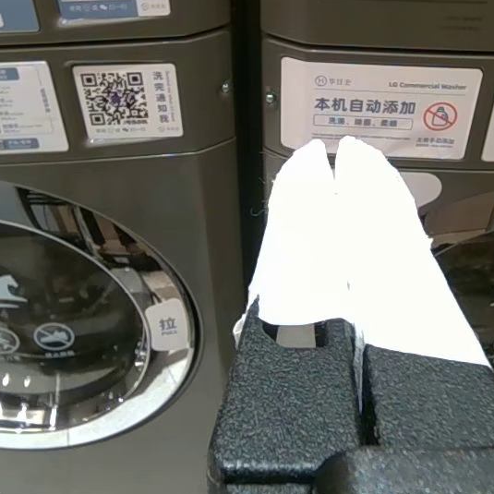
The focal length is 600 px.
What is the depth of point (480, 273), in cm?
74.2
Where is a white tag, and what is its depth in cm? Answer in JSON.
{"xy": [402, 106], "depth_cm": 58.6}
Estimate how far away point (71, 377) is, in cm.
88.0
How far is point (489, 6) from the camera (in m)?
0.519
